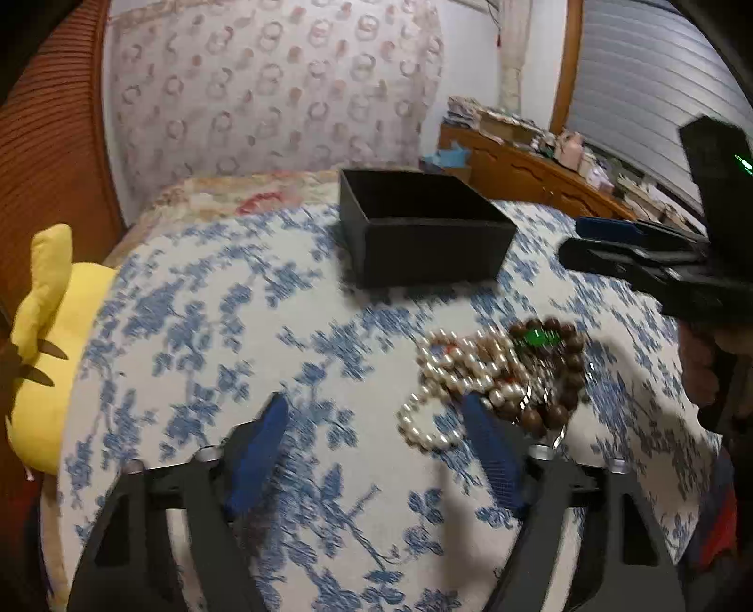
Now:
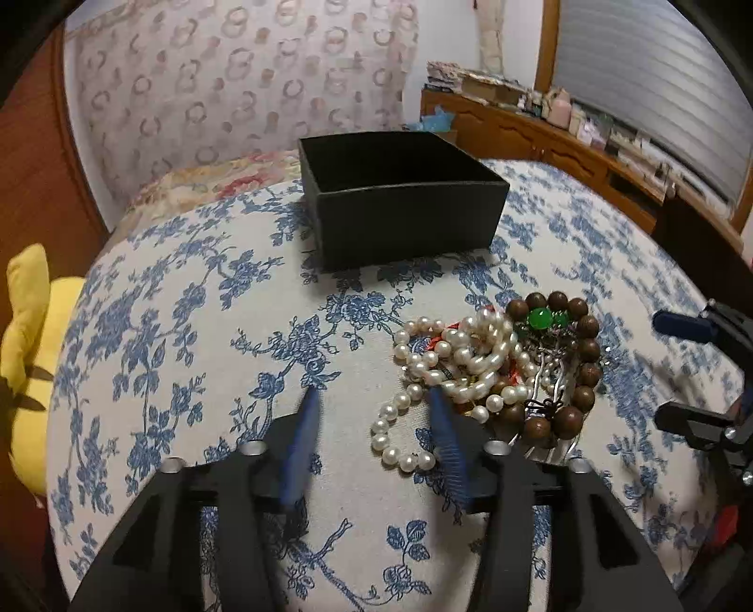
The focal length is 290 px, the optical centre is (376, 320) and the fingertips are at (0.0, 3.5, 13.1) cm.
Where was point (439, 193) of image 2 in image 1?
[461, 233]
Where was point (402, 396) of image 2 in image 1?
[425, 389]
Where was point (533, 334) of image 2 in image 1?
[529, 350]
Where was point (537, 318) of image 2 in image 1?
[533, 336]
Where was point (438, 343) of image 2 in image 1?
[454, 351]
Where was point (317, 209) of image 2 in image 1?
[363, 235]
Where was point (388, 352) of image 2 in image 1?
[413, 355]
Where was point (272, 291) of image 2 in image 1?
[314, 298]
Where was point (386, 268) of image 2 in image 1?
[410, 289]
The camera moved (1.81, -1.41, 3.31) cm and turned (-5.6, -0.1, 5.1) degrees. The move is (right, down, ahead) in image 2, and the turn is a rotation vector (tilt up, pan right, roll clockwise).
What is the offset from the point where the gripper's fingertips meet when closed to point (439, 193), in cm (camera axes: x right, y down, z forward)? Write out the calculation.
Match in image 1: (461, 233)
Lens distortion: small
With the camera's turn undone = (461, 233) rotated by (5.6, 0.1, -5.1) degrees = (455, 193)
Shift in x = 455 - 439 = 16 px
Pixels from centre = 455 - 376 = 79 px
Depth = (focal length * move right - pixels from centre * move ahead) / shift = (290 * 1.81 - 79 * 3.31) / 16 = (524.9 - 261.49) / 16 = 263.41 / 16 = 16.5 cm
Right of the camera: about 4.0 cm
Down from the camera: about -7.9 cm
Offset = (right, down, depth) - fingertips = (4.0, -7.9, 16.5) - (0.0, 3.5, 13.1) = (4.0, -11.4, 3.4) cm
If I closed now, would that point be between the fingertips? no
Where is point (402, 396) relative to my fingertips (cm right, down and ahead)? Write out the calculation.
Match in image 1: (425, 389)
Lens distortion: small
With the camera's turn undone = (425, 389) rotated by (5.6, 0.1, -5.1) degrees = (429, 355)
Shift in y = 355 - 396 = -41 px
Pixels from centre = 355 - 320 = 35 px
Depth = (focal length * move down - pixels from centre * move ahead) / shift = (290 * (-1.41) - 35 * 3.31) / (-41) = (-408.9 - 115.85) / (-41) = -524.75 / (-41) = 12.8 cm
Right of the camera: about 1.2 cm
Down from the camera: about 3.5 cm
Offset = (right, down, depth) - fingertips = (1.2, 3.5, 12.8) - (0.0, 3.5, 13.1) = (1.2, 0.0, -0.3) cm
If I closed now, would that point be between the fingertips? yes
